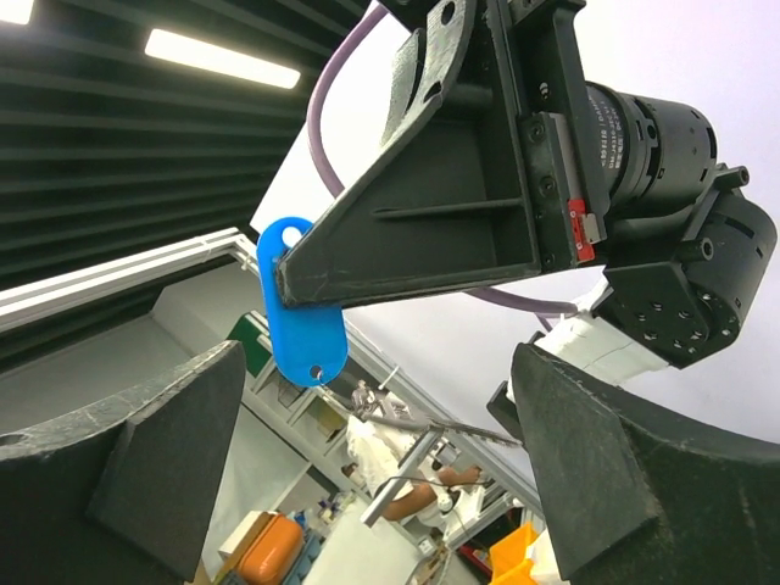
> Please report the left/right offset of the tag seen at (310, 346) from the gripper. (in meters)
Left: 0.019 m
